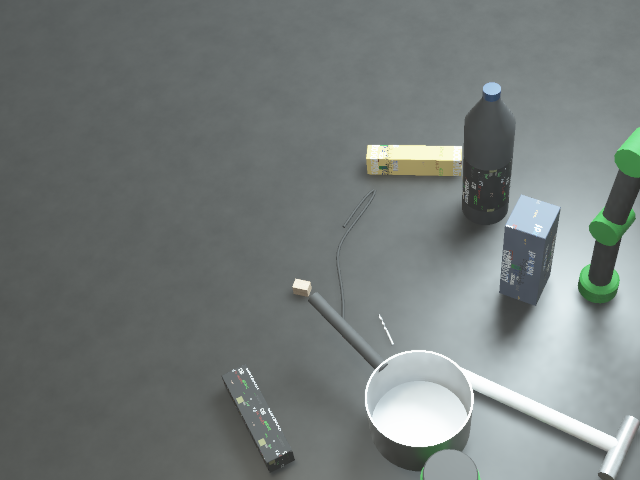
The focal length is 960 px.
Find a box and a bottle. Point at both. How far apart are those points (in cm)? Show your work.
Box: at (258, 418), depth ≈ 157.3 cm
Bottle: at (488, 158), depth ≈ 167.2 cm
Difference in the image plane ≈ 58.7 cm
Depth difference = 167.2 − 157.3 = 9.9 cm
Straight-line distance = √(difference in the image plane² + depth difference²) = √(58.7² + 9.9²) = 59.5 cm
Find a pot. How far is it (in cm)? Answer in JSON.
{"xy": [410, 399], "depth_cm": 160.5}
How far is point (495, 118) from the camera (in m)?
1.620
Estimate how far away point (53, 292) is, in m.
1.822
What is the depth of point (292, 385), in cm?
164.8
